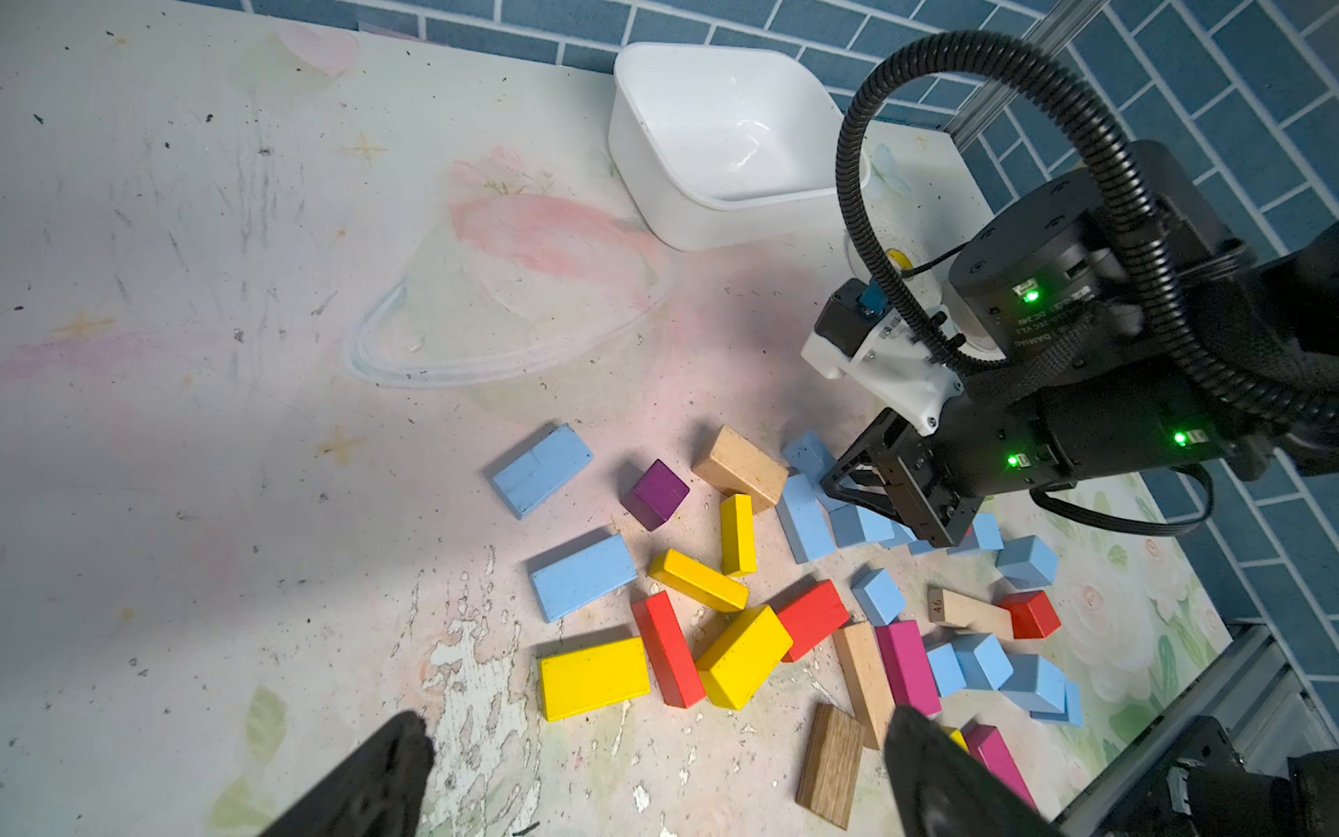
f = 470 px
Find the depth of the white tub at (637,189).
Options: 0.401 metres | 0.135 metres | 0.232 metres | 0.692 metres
0.401 metres
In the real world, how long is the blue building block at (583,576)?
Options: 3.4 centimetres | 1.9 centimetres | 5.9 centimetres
5.9 centimetres
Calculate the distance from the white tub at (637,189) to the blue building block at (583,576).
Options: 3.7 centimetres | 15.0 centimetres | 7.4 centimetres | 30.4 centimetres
30.4 centimetres
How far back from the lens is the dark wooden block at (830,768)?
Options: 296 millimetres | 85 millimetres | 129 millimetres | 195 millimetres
296 millimetres
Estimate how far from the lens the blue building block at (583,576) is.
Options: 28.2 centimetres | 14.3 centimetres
28.2 centimetres
